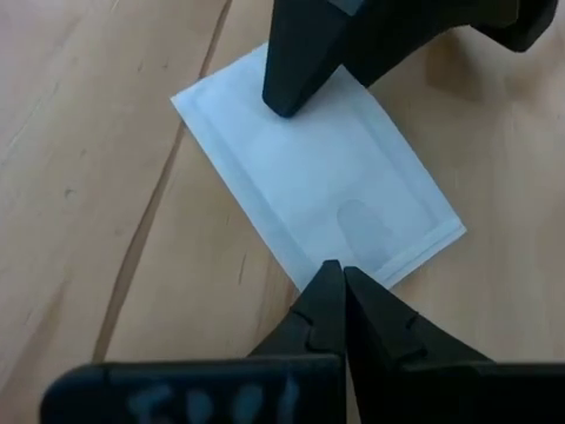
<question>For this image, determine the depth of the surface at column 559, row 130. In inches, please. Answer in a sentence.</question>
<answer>The surface at column 559, row 130 sits 6.3 in from the camera.</answer>
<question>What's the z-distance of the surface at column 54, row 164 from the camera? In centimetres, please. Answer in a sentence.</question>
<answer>The surface at column 54, row 164 is at a depth of 10.3 cm.</answer>
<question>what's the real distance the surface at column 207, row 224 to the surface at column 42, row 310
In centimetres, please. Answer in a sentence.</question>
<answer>Between the surface at column 207, row 224 and the surface at column 42, row 310, the distance is 4.2 cm.</answer>
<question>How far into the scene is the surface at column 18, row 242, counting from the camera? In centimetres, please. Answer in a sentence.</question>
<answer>From where the picture was taken, the surface at column 18, row 242 is about 9.3 cm away.</answer>
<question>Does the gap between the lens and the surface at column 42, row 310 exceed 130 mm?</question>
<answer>nope</answer>
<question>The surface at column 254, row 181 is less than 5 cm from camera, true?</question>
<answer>nope</answer>
